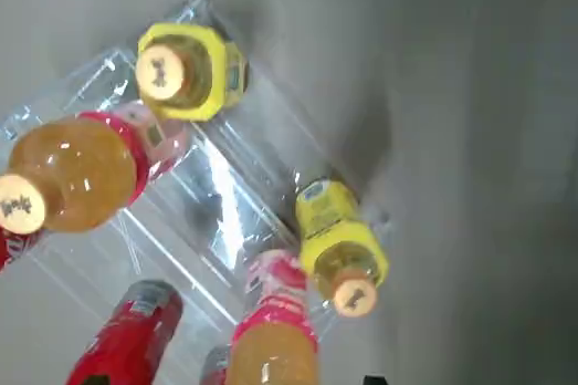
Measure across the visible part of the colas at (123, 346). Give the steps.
Real span ≈ 5.1 cm
Edge pixels: (98, 332), (158, 367)
Apparent span = sqrt((158 - 98)^2 + (367 - 332)^2) = 69 px
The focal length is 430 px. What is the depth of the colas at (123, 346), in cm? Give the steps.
Distance from the camera = focal length * real span / apparent span = 430 * 5.1 / 69 = 31.8 cm
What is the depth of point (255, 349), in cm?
29.3
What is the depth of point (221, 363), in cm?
36.5
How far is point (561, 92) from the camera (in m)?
0.43
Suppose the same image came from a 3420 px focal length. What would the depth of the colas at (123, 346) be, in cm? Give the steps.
Distance from the camera = focal length * real span / apparent span = 3420 * 5.1 / 69 = 252.8 cm
